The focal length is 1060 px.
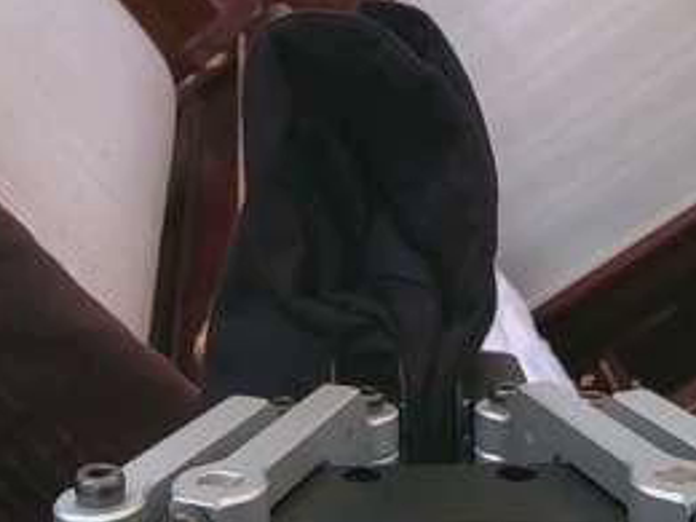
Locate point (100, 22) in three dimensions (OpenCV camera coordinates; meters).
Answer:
(-0.327, -0.314, 1.369)

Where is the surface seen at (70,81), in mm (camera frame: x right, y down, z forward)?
(-313, -203, 1181)

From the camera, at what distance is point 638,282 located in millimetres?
4152

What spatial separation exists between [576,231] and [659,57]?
0.76 metres

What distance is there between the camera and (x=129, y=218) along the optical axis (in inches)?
44.57

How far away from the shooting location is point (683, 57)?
12.535 feet

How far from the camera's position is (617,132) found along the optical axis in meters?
3.95

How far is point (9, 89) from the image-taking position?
1.03 m

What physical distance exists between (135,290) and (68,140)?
173mm

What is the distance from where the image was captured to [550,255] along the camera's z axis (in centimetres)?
420.4

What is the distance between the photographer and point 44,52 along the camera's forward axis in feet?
3.79

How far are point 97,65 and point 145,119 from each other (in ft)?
0.32

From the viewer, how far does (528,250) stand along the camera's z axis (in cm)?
418.0

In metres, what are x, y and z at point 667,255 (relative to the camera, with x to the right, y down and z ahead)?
(1.238, -0.025, 4.102)

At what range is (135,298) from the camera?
1.06m
